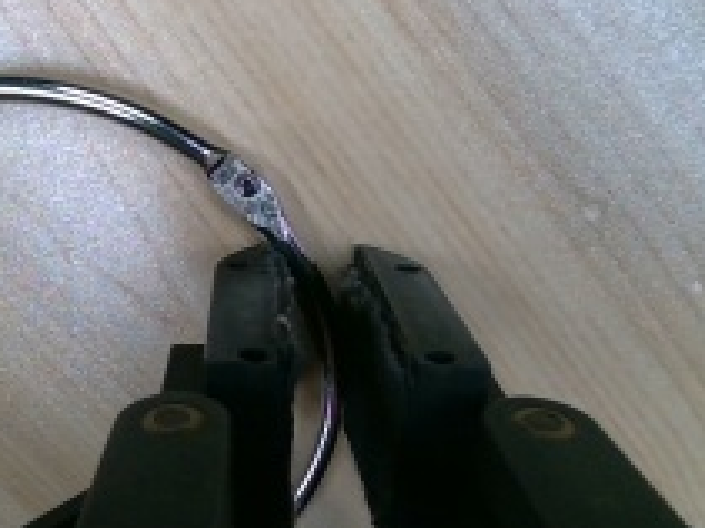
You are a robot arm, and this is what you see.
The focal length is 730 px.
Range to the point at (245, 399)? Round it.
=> 3 inches
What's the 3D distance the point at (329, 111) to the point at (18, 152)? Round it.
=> 2 inches
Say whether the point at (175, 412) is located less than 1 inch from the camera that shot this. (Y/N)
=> N
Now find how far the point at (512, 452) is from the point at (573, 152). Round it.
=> 2 inches
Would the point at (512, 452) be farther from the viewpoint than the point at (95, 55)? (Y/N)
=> N
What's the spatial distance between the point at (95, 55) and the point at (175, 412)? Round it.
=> 2 inches
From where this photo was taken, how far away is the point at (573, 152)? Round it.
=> 4 inches
